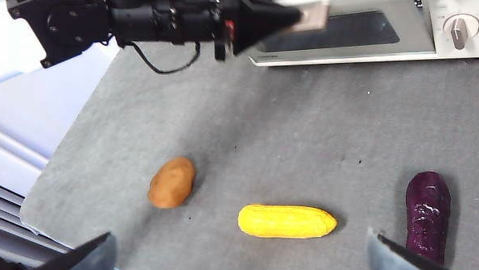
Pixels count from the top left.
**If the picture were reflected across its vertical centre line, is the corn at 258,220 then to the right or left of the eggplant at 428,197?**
Right

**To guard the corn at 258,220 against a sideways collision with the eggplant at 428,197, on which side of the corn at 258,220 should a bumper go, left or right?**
Right

